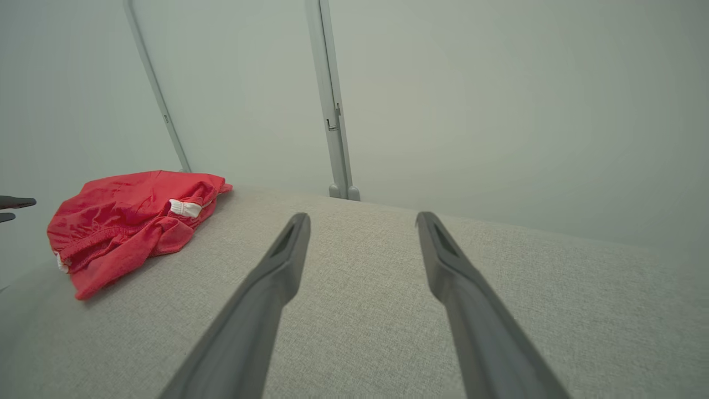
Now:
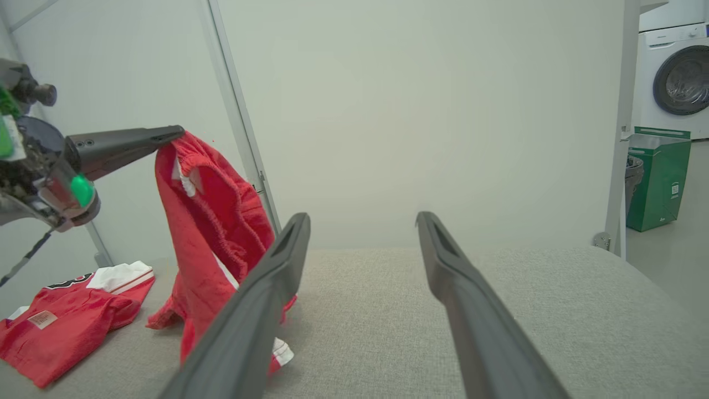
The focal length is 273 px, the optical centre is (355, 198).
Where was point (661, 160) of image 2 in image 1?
out of view
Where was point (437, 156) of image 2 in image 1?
[581, 108]
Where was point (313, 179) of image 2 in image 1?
[396, 121]
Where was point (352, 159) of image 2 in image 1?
[452, 100]
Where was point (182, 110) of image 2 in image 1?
[262, 23]
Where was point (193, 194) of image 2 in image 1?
moved
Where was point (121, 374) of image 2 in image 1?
[150, 309]
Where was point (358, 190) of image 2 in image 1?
[451, 141]
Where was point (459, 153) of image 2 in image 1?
[619, 107]
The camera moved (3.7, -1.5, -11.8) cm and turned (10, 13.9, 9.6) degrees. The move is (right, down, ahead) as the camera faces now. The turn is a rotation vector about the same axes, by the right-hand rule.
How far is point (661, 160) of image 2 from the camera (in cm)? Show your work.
Match in image 1: out of view, so can't triangulate
Depth by eye ~ 114.4 cm
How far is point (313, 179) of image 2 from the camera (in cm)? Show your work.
Match in image 1: (396, 121)
Lens distortion: small
Corrected for the turn = (396, 121) rotated by (-10, -13.9, -9.6) degrees = (320, 171)
Disparity in y = 171 - 179 = -8 px, too small to triangulate
Depth by eye ~ 80.0 cm
